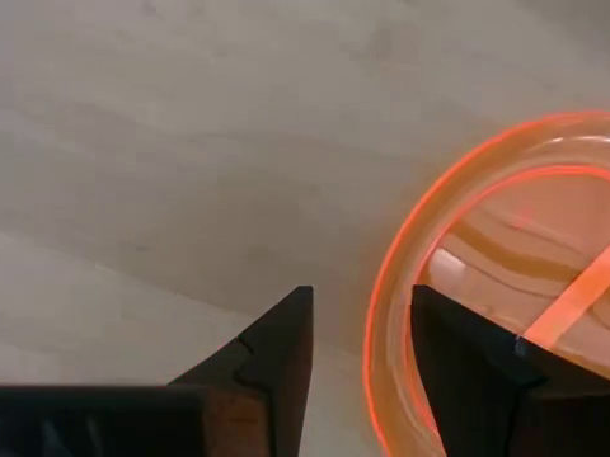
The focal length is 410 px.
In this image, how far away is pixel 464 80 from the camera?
14.7cm

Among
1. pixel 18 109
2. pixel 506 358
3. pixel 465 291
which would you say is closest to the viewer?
pixel 506 358

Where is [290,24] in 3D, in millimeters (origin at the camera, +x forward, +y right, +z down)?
(138, -5, -69)

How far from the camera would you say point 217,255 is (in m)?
0.14

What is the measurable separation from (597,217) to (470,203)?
55mm

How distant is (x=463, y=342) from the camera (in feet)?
0.24

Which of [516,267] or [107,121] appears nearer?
[107,121]

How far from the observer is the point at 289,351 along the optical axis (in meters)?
0.07

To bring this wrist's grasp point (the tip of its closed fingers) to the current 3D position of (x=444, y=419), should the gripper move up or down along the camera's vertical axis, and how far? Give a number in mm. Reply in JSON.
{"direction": "down", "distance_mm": 20}

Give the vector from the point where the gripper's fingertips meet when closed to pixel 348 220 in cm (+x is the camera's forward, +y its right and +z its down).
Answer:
(3.8, 0.1, -2.2)

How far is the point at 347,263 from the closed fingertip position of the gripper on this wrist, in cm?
4.0

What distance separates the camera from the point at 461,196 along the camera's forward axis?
0.15 meters

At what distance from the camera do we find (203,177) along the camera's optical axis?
0.459 ft

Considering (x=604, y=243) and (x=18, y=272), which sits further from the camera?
(x=604, y=243)

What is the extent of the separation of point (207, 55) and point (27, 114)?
6.0 cm

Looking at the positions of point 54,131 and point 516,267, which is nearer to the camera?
point 54,131

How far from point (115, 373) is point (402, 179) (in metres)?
0.12

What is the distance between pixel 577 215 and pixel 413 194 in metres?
0.07

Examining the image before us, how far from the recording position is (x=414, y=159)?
0.15 m

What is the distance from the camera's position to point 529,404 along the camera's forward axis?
54mm

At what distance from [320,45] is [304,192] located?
0.05 m

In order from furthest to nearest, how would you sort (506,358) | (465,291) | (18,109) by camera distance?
(465,291)
(18,109)
(506,358)

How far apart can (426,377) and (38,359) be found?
0.414 feet

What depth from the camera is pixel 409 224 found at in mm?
149

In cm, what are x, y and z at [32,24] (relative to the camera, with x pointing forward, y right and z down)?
(13.0, -8.4, -6.3)

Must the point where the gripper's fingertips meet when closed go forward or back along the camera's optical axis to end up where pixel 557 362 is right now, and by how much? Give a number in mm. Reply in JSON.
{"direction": "back", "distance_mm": 45}

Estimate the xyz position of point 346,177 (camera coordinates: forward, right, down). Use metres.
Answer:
(0.145, 0.015, -0.018)
